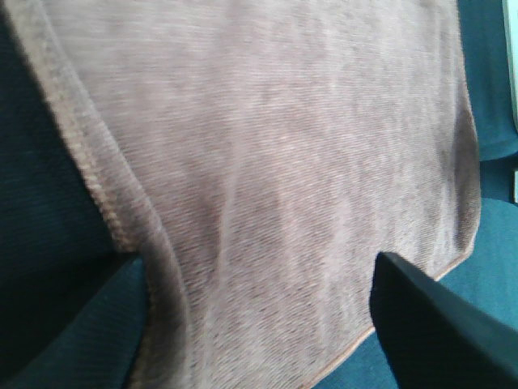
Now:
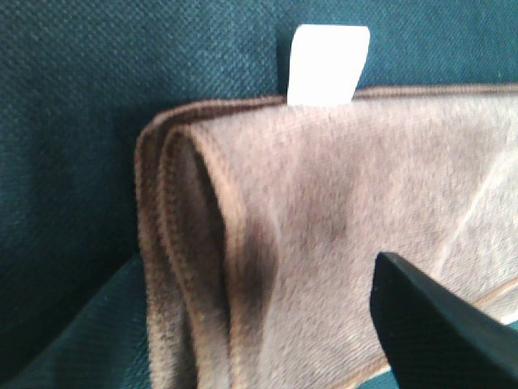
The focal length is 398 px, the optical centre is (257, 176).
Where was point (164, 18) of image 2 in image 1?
out of view
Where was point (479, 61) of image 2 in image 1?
out of view
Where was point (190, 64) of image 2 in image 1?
out of view
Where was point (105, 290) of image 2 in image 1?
on the gripper
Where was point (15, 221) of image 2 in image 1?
out of view
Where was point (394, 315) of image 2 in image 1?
on the gripper
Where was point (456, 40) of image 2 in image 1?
out of view
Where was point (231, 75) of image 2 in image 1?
out of view
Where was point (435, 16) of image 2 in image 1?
out of view
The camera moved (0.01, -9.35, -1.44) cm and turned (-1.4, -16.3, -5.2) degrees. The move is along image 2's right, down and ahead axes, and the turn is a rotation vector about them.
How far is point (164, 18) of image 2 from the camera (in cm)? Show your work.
Match in image 1: out of view, so can't triangulate
Estimated depth ≈ 12.5 cm
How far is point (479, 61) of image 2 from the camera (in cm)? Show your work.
Match in image 1: out of view, so can't triangulate
Estimated depth ≈ 19.8 cm
